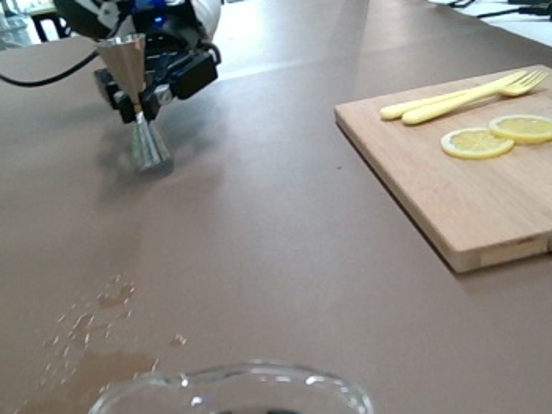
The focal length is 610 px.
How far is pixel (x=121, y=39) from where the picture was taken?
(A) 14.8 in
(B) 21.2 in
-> B
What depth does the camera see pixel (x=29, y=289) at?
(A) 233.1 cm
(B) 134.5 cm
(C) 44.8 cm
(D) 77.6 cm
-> C
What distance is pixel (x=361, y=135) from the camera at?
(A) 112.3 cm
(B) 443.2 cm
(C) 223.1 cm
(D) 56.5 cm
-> D
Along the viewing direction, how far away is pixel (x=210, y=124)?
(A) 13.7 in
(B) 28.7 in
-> B
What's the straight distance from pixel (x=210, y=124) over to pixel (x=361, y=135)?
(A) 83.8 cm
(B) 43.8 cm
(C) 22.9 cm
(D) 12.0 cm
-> C
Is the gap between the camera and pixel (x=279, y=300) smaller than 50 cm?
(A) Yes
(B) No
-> A
